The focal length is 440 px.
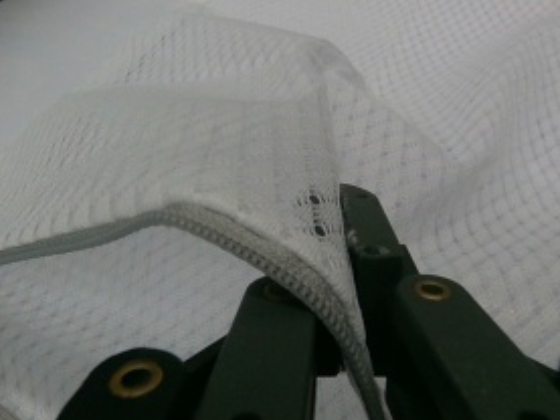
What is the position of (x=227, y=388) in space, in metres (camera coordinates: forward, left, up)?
(0.055, 0.006, -0.022)

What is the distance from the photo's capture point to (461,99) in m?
0.204

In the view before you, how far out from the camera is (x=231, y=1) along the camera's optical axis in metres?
0.284

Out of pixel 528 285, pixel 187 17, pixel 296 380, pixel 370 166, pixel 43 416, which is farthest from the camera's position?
pixel 187 17

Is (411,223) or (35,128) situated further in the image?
(35,128)

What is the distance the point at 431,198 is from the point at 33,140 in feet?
0.600

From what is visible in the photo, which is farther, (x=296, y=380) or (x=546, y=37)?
(x=546, y=37)

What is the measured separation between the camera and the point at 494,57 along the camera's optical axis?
0.223 metres

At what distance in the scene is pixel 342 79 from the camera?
0.693 ft

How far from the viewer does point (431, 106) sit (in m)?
0.203

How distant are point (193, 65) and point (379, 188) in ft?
0.435

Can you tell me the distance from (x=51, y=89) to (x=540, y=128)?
0.245m

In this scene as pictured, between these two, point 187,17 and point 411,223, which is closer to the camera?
point 411,223

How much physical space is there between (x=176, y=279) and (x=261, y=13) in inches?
7.45

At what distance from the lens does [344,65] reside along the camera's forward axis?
225 mm

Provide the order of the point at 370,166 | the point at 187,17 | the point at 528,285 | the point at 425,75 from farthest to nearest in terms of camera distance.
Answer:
the point at 187,17 > the point at 425,75 > the point at 370,166 > the point at 528,285

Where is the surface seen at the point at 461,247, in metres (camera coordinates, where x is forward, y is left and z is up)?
(0.156, -0.066, -0.014)

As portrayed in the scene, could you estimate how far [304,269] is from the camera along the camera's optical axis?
3.03 inches

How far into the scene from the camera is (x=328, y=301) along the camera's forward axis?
0.074m

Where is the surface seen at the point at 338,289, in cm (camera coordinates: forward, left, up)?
(7.6, -1.0, -1.4)

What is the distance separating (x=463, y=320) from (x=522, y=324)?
0.080 m

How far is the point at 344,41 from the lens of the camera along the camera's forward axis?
24.4 centimetres

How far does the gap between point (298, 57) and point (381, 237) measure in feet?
0.549
